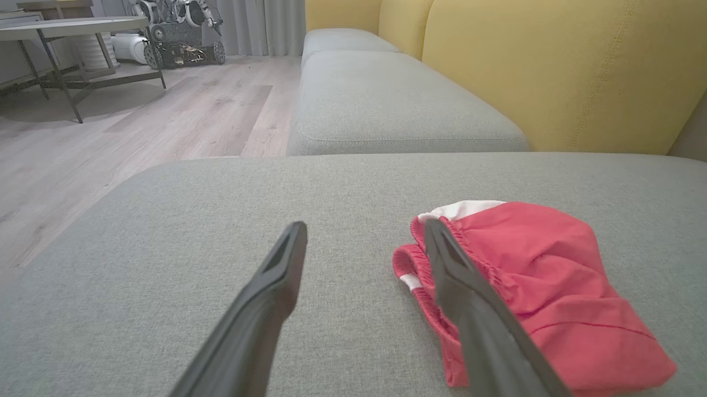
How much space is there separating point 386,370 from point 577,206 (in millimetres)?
300

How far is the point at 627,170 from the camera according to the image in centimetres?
43.7

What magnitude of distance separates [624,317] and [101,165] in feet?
5.147

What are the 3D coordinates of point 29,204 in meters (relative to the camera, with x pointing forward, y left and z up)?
(0.975, 1.082, -0.019)

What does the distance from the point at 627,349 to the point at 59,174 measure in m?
1.620

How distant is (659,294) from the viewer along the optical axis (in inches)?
9.40

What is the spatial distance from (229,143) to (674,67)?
1.463 m

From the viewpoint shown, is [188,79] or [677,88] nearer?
[677,88]

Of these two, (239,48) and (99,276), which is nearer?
(99,276)

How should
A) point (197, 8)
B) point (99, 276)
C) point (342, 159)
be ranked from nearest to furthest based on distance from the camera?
point (99, 276), point (342, 159), point (197, 8)

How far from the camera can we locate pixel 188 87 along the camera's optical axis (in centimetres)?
221.6

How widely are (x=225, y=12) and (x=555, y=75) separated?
11.553ft

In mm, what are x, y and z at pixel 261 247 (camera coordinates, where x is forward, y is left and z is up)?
(286, 87, -47)

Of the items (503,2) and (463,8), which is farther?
(463,8)

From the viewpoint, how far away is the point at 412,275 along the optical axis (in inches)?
9.21

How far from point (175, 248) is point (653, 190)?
1.945 ft

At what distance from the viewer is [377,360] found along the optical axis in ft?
0.658

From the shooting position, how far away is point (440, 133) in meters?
0.645

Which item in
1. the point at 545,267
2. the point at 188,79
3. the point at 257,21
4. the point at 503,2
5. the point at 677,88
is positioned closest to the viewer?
the point at 545,267

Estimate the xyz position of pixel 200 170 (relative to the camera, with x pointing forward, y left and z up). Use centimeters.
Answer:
(43.2, 21.8, 4.0)

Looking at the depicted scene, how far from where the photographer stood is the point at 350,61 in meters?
1.194

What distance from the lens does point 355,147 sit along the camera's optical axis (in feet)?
2.037

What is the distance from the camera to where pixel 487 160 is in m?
0.462
